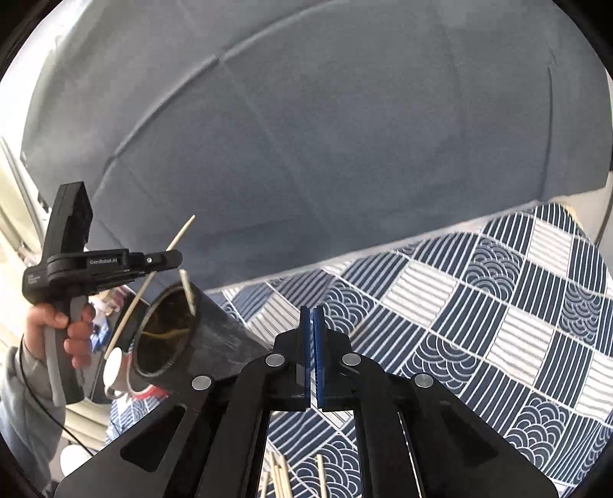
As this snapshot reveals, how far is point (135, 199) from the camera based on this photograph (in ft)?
0.913

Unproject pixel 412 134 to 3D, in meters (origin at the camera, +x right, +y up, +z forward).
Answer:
(0.105, 0.120, 0.195)

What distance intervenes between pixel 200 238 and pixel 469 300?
0.378m

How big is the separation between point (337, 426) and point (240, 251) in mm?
274

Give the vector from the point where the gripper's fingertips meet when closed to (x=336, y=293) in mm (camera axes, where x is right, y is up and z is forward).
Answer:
(42, -18, 199)

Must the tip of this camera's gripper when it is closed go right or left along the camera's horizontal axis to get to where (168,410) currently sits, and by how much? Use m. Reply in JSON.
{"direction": "left", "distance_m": 0.042}

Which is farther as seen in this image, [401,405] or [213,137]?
[213,137]

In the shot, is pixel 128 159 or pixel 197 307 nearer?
pixel 197 307

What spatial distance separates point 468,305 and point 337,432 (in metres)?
0.207

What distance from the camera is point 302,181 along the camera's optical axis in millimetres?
251

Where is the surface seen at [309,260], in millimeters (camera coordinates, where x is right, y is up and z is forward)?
(6, -8, 354)

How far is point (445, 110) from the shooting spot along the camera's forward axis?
0.167 m

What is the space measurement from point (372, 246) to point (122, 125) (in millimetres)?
375

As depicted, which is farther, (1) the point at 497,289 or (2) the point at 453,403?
(1) the point at 497,289

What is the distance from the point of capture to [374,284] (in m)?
0.309

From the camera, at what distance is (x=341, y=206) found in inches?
10.76

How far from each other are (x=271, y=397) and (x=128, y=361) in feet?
1.675

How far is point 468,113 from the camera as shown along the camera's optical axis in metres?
0.162

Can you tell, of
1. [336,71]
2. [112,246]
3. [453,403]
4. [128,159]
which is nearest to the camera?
[453,403]

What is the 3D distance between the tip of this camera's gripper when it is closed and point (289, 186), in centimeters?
17.3

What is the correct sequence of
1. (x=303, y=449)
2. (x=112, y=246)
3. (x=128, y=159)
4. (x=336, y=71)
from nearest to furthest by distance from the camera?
(x=336, y=71), (x=303, y=449), (x=128, y=159), (x=112, y=246)

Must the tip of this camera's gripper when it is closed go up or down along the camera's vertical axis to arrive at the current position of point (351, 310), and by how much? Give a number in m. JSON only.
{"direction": "down", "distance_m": 0.035}

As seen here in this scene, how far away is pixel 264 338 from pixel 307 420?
0.142m

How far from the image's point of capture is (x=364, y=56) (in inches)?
5.65

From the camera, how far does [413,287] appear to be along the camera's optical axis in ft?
0.906

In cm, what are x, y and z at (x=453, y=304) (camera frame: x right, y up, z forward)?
(17.5, -5.8, 23.5)

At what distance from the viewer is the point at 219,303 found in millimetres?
429
